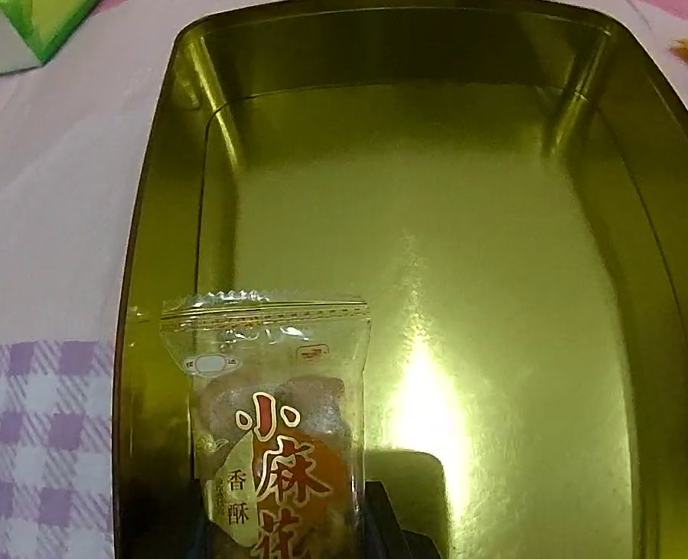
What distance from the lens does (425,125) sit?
7.17 inches

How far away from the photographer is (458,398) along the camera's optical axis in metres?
0.135

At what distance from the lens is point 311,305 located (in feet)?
0.375

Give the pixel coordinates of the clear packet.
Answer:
[275, 465]

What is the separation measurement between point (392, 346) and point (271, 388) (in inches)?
1.94

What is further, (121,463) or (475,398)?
(475,398)

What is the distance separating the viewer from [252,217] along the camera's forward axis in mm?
166

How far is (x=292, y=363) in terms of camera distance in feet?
0.355

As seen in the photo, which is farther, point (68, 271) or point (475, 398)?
point (68, 271)

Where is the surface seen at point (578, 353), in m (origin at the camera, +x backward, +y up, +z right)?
(-0.140, -0.021, 0.078)

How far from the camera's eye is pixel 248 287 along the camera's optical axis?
152 millimetres

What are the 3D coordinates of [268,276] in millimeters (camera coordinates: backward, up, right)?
(-154, 1, -25)

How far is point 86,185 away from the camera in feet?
0.597

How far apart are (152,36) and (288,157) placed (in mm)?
141

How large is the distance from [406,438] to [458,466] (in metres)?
0.018

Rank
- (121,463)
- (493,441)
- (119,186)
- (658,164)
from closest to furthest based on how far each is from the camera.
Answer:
(121,463)
(493,441)
(658,164)
(119,186)

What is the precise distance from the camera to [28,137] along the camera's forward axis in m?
0.205

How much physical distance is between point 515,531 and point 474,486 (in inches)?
0.75
